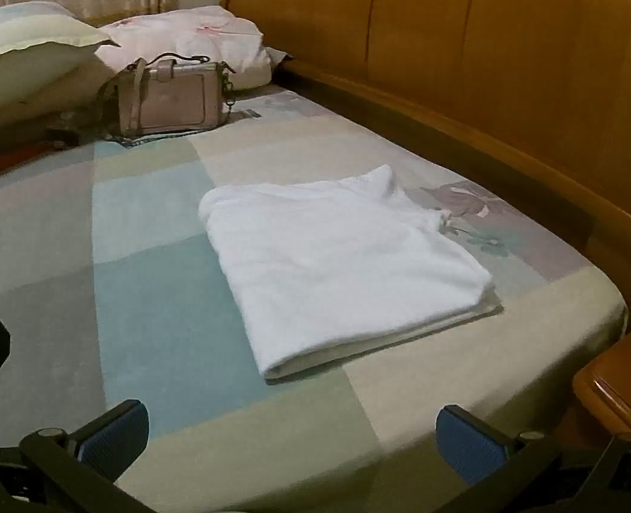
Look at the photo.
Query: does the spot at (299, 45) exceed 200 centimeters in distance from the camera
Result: No
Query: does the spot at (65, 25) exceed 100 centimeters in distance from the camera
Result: No
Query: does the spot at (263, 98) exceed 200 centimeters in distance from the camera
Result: No
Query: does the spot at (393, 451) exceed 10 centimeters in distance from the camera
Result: Yes
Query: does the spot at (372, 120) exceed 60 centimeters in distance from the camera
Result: Yes
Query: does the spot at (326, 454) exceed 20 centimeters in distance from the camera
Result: Yes
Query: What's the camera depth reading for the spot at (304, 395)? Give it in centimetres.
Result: Approximately 30.2 centimeters
